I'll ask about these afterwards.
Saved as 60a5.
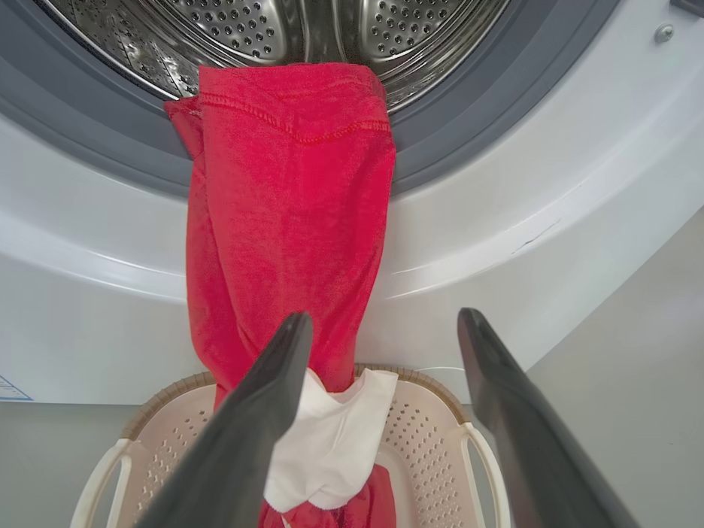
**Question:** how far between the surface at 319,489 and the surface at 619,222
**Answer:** 10.3 inches

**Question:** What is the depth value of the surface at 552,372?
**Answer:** 20.3 inches

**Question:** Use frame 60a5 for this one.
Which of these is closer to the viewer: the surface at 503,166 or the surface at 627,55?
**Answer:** the surface at 627,55

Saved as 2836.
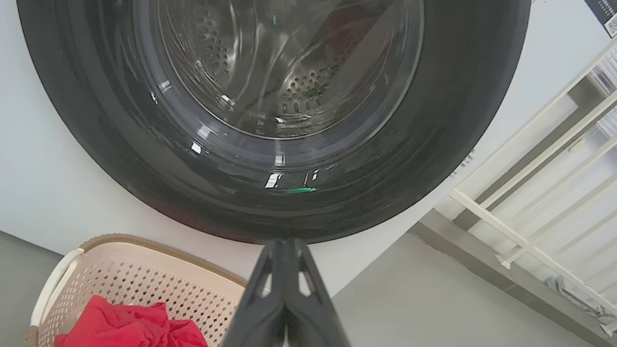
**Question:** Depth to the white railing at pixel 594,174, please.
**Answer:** 61.0 inches

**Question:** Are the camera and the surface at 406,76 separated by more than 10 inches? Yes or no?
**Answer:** yes

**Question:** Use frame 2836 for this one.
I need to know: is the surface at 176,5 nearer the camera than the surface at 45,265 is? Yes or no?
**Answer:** yes

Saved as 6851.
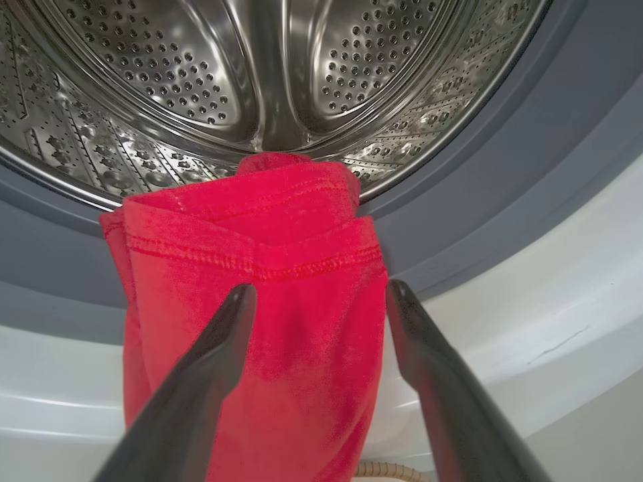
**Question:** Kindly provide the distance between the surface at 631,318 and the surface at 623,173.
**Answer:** 3.3 inches

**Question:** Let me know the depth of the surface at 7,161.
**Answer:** 6.5 inches

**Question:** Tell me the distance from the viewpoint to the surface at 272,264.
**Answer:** 5.4 inches

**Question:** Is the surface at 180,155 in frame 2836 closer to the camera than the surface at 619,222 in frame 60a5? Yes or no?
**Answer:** no

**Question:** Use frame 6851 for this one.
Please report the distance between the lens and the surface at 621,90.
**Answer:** 3.4 inches

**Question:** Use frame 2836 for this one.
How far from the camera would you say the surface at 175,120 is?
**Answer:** 16.6 inches

